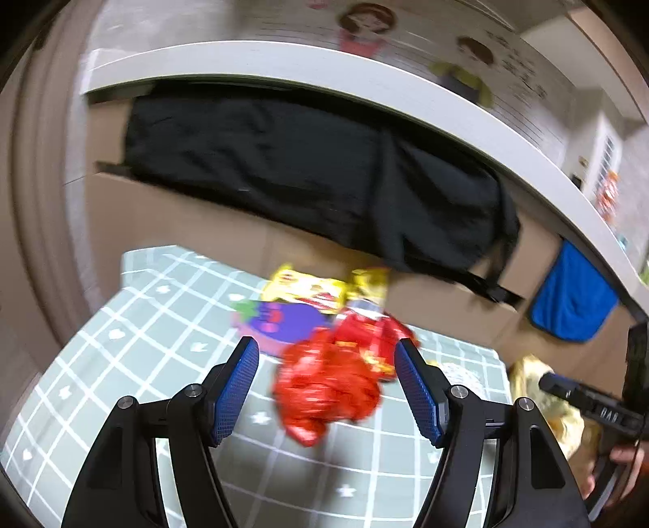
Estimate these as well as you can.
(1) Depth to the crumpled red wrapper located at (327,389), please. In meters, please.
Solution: Roughly 0.190 m
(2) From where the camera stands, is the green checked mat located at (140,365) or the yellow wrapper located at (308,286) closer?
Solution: The green checked mat
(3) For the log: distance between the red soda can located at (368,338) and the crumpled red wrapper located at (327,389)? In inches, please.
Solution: Roughly 3.6 in
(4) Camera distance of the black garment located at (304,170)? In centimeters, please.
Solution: Roughly 28.0 cm
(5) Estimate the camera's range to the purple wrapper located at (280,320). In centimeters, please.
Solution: Roughly 27.3 cm
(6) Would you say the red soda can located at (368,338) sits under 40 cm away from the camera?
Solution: Yes
